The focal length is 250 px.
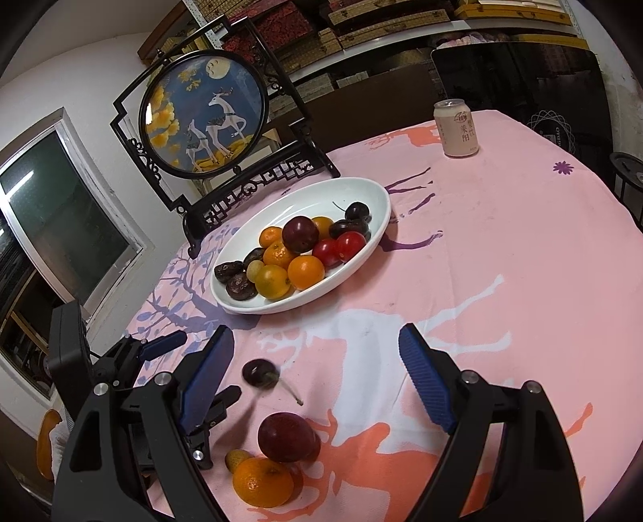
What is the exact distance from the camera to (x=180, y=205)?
0.54 metres

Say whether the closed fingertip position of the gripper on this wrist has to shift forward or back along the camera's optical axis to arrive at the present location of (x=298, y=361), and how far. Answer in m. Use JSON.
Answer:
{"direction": "forward", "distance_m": 0.078}

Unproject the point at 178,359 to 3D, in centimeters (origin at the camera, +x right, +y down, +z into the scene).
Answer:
(-19.2, 13.4, 28.1)

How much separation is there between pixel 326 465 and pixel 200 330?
253mm

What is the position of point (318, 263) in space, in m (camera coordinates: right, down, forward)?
(0.000, 0.001, 0.240)

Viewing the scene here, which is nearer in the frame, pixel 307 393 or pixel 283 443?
pixel 283 443

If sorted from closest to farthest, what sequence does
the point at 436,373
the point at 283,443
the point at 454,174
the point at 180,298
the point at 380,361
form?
1. the point at 436,373
2. the point at 283,443
3. the point at 380,361
4. the point at 454,174
5. the point at 180,298

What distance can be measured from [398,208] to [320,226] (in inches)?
4.09

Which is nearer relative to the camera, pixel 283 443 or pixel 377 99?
pixel 283 443

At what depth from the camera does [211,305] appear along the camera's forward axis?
0.34m

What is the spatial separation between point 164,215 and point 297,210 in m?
1.28

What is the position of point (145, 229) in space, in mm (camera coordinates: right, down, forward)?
(-1013, -191, 1182)

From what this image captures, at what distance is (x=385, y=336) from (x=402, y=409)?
0.207ft

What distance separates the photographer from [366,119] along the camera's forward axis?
3.334 feet

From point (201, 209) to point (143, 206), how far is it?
97.8 centimetres

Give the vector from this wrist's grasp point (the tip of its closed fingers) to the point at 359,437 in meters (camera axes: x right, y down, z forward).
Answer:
(0.027, 0.082, 0.005)

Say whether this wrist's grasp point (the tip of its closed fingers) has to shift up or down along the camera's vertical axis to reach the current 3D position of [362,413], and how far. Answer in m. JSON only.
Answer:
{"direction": "down", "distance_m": 0.070}

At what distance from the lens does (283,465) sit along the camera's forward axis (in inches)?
5.02

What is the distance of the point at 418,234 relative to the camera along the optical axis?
0.819 feet

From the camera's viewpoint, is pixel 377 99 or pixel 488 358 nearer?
pixel 488 358

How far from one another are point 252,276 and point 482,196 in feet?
0.94

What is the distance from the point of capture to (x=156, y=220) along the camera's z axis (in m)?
1.24

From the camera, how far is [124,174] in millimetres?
1035

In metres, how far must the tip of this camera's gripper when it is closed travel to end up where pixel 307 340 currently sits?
0.10

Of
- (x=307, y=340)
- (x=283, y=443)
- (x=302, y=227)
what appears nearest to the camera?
(x=283, y=443)

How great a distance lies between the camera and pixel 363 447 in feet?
0.42

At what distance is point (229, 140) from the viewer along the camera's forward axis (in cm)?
47.8
